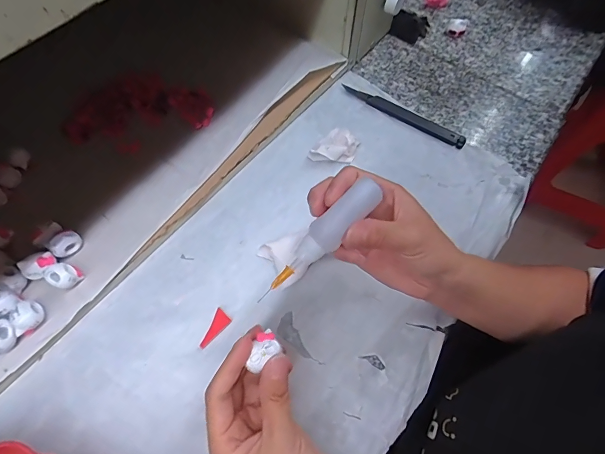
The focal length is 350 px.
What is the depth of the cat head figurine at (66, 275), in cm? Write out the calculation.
Edges: (43, 275), (84, 275)
Physical size ≈ 3.5 cm
Size in pixels = 84 - 43 = 41 px
Depth = focal length * physical size / size in pixels = 350 * 3.5 / 41 = 29.9 cm
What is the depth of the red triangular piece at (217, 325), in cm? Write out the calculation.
Edges: (199, 346), (229, 316)
Physical size ≈ 3.8 cm
Size in pixels = sqrt((229 - 199)^2 + (346 - 316)^2) = 42 px
Depth = focal length * physical size / size in pixels = 350 * 3.8 / 42 = 31.7 cm
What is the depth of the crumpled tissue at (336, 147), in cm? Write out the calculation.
Edges: (310, 149), (356, 149)
Physical size ≈ 5.1 cm
Size in pixels = 356 - 310 = 46 px
Depth = focal length * physical size / size in pixels = 350 * 5.1 / 46 = 38.8 cm
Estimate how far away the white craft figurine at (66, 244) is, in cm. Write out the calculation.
Edges: (54, 255), (77, 233)
Physical size ≈ 2.9 cm
Size in pixels = sqrt((77 - 54)^2 + (255 - 233)^2) = 32 px
Depth = focal length * physical size / size in pixels = 350 * 2.9 / 32 = 31.7 cm
